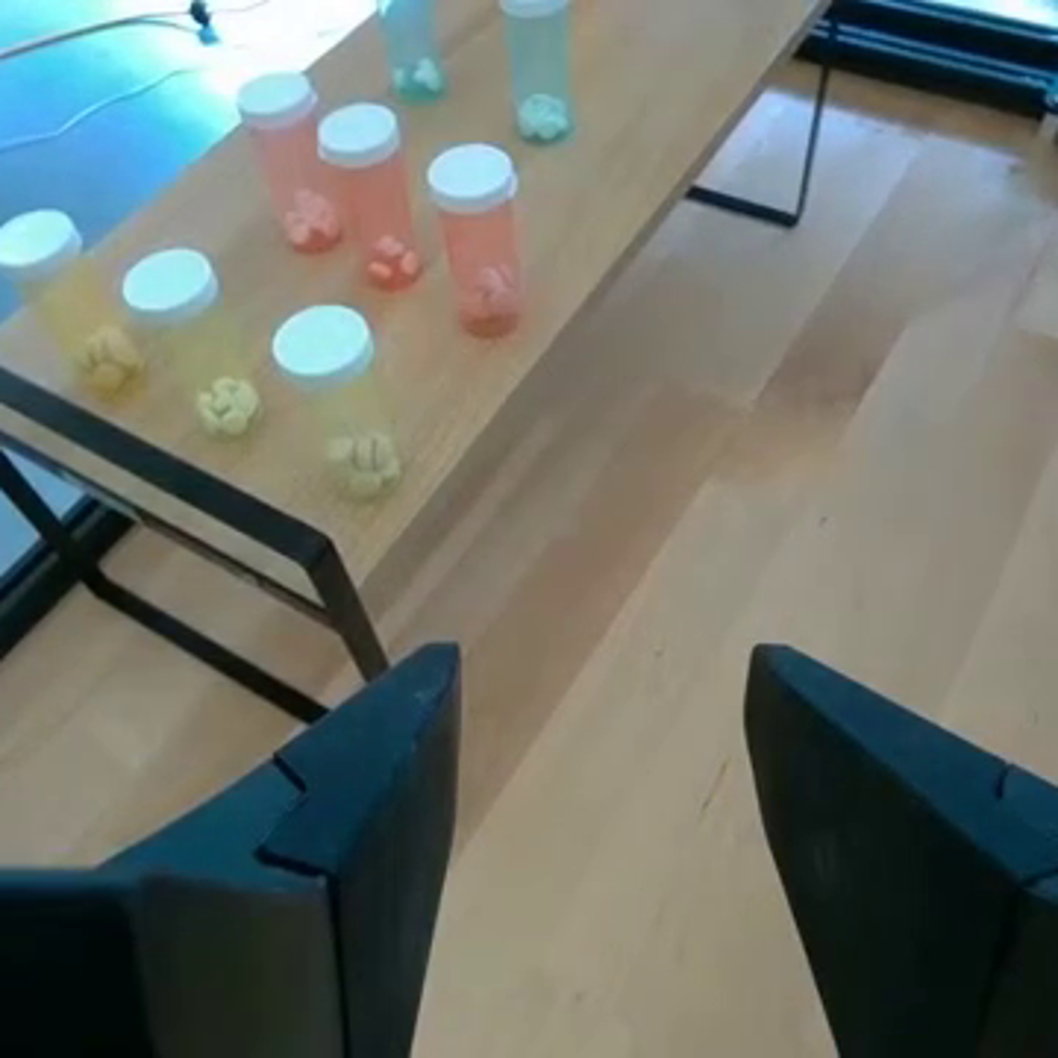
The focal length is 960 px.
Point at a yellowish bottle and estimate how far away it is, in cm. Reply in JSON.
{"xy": [324, 339], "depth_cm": 26.9}
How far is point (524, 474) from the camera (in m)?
0.494
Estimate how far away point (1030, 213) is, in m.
0.574
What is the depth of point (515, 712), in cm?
41.5
